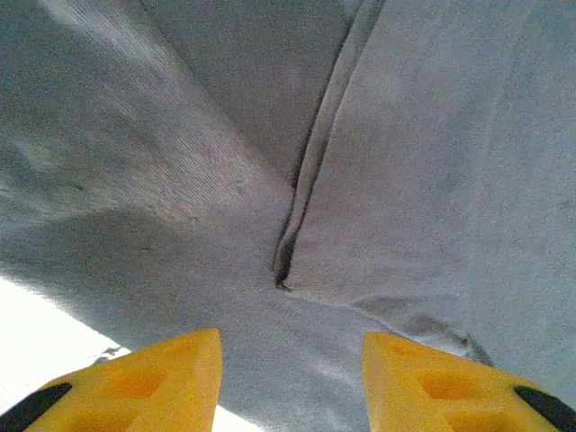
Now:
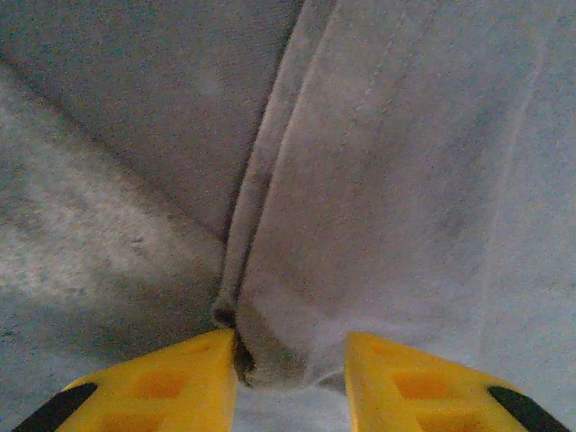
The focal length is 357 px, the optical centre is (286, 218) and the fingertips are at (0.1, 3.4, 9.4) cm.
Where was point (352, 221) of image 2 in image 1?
[377, 177]
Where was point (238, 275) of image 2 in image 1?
[299, 219]
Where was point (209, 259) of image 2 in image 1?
[282, 201]
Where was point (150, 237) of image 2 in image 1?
[248, 180]
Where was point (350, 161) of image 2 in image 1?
[378, 133]
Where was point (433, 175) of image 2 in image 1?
[433, 147]
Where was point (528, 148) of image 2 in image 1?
[504, 130]
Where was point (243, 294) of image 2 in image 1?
[301, 236]
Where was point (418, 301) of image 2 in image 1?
[423, 243]
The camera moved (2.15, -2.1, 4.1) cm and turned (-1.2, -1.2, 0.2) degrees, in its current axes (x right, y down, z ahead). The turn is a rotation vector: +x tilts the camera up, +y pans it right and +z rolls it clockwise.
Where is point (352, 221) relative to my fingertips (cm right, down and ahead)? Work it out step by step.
Match in image 1: (377, 177)
Lens distortion: small
With the camera's turn undone = (377, 177) rotated by (1.2, 1.2, -0.2) degrees = (385, 169)
Disparity in y = 169 − 221 = -52 px
Pixels from centre = 169 − 218 = -49 px
Depth = (focal length × move down − pixels from centre × move ahead) / disparity = (357 × (-2.1) − (-49) × 4.1) / (-52) = (-749.7 − (-200.9)) / (-52) = -548.8 / (-52) = 10.6 cm
Right of the camera = (x − centre x) × depth / focal length = (352 − 286) × 10.6 / 357 = 2.0 cm
Down from the camera = (y − centre y) × depth / focal length = (221 − 218) × 10.6 / 357 = 0.1 cm
From the fingertips = (right, down, depth) − fingertips = (2.0, 0.1, 10.6) − (0.1, 3.4, 9.4) = (1.9, -3.3, 1.2) cm
Would closing now pinch that exact spot? no
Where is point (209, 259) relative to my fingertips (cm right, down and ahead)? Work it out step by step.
Match in image 1: (282, 201)
Lens distortion: small
With the camera's turn undone = (282, 201) rotated by (1.2, 1.2, -0.2) degrees = (289, 193)
Disparity in x = 289 − 209 = 80 px
Pixels from centre = 289 − 286 = 3 px
Depth = (focal length × move right − pixels from centre × move ahead) / disparity = (357 × 2.15 − 3 × 4.1) / 80 = (767.55 − 12.3) / 80 = 755.25 / 80 = 9.4 cm
Right of the camera = (x − centre x) × depth / focal length = (209 − 286) × 9.4 / 357 = -2.0 cm
Down from the camera = (y − centre y) × depth / focal length = (259 − 218) × 9.4 / 357 = 1.1 cm
From the fingertips = (right, down, depth) − fingertips = (-2.0, 1.1, 9.4) − (0.1, 3.4, 9.4) = (-2.1, -2.3, 0.0) cm
Would closing now pinch that exact spot? no
